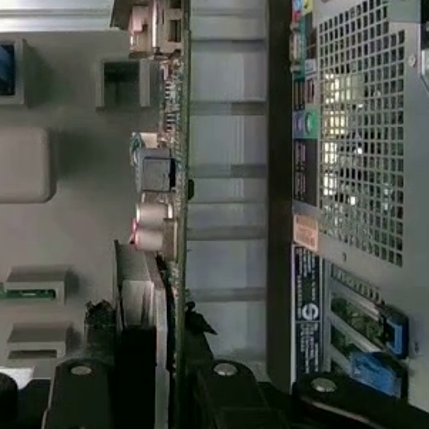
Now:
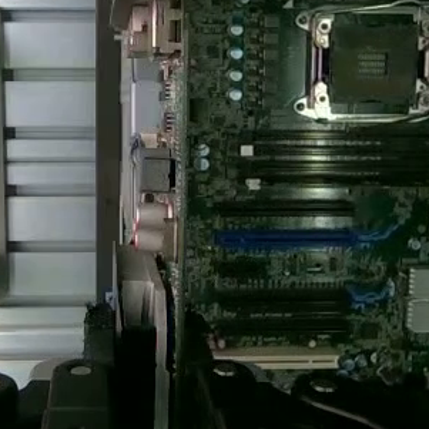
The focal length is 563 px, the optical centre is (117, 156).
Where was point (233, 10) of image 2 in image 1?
hidden
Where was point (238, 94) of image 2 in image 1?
hidden
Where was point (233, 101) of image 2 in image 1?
hidden
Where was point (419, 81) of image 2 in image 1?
out of view
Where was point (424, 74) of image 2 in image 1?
out of view
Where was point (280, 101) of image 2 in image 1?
out of view
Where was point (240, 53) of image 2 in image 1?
hidden
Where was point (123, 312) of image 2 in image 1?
on the gripper
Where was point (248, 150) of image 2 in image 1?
out of view
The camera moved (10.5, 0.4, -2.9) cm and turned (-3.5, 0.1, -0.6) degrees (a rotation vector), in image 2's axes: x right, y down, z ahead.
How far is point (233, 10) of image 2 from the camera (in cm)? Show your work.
Same point in image 1: hidden, so can't triangulate
Estimated depth ≈ 36.2 cm
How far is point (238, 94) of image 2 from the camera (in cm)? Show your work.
Same point in image 1: hidden, so can't triangulate
Estimated depth ≈ 35.9 cm
